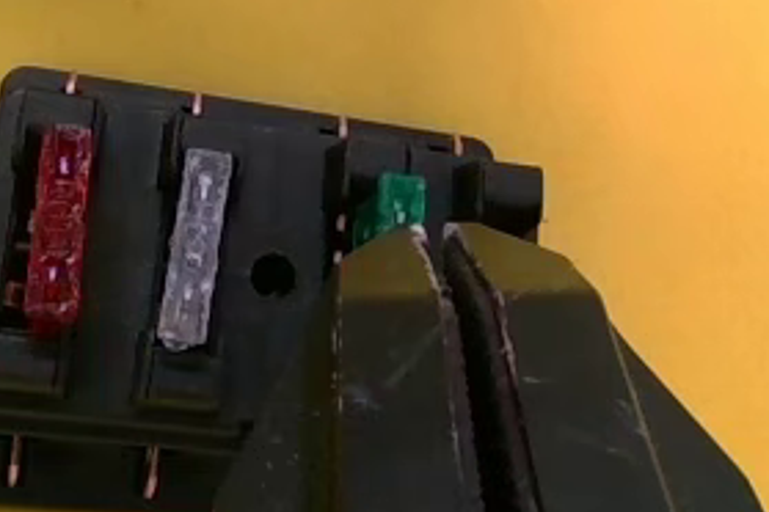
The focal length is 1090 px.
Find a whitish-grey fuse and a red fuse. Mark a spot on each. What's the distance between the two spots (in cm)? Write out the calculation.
Whitish-grey fuse: at (191, 273), depth ≈ 11.5 cm
Red fuse: at (62, 172), depth ≈ 11.5 cm
Gap in the image plane ≈ 1.8 cm
Depth gap = 11.5 - 11.5 = 0.0 cm
Straight-line distance = √(gap in the image plane² + depth gap²) = √(1.8² + 0.0²) = 1.8 cm
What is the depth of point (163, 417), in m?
0.11
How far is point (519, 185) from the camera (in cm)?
12.9
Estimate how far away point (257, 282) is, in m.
0.12
